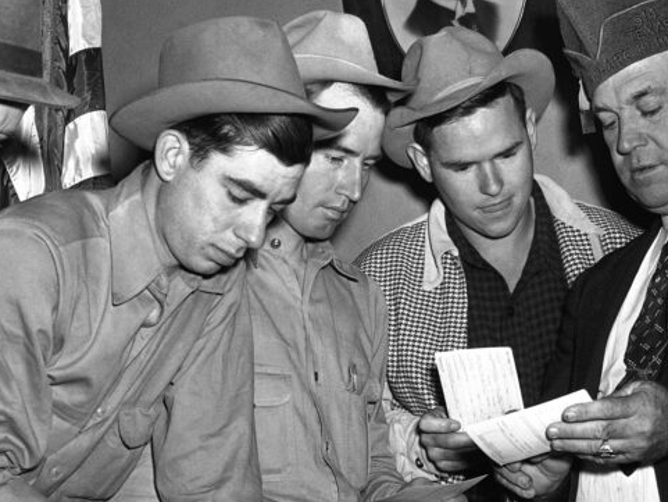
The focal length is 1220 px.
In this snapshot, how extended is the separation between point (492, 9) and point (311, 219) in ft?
4.33

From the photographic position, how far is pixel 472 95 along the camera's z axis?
11.3 feet

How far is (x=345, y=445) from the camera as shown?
10.4 feet

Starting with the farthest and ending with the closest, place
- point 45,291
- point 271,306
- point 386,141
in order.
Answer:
1. point 386,141
2. point 271,306
3. point 45,291

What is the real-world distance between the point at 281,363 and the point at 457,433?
2.00ft

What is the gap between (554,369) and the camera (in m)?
3.22

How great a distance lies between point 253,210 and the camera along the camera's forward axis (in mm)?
2788

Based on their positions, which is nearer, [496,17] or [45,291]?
[45,291]

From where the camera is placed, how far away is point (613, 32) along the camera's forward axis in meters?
3.05

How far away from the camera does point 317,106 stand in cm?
284

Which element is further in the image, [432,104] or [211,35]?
[432,104]

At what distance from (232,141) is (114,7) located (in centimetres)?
268

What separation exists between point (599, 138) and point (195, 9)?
5.81 ft

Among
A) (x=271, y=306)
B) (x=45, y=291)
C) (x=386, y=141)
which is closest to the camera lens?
(x=45, y=291)

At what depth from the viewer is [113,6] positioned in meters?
5.24

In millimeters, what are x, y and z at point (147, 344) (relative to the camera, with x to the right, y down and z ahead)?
(-424, 212, 2758)

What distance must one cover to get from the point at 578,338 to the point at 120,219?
118 centimetres

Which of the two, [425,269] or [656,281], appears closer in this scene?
[656,281]

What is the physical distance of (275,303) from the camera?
326 centimetres

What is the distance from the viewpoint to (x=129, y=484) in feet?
9.48

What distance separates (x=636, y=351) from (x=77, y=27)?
81.3 inches

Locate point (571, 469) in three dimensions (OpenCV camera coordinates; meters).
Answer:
(0.55, 0.51, 2.91)

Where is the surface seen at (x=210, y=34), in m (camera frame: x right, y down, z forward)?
(-0.30, -0.52, 2.91)
